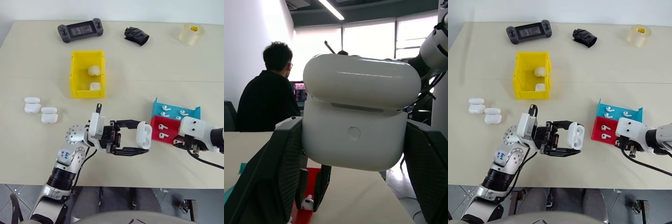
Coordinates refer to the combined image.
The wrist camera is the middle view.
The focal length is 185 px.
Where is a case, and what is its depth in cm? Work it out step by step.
Location: (356, 126)
Edge pixels: (351, 168), (364, 58)
Size in pixels = sqrt((364 - 351)^2 + (168 - 58)^2) = 111 px
Physical size: about 5.1 cm
Distance = focal length * physical size / size in pixels = 185 * 5.1 / 111 = 8.5 cm
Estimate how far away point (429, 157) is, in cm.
6.8
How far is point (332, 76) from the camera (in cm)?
7.6
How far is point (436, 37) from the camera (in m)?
0.30
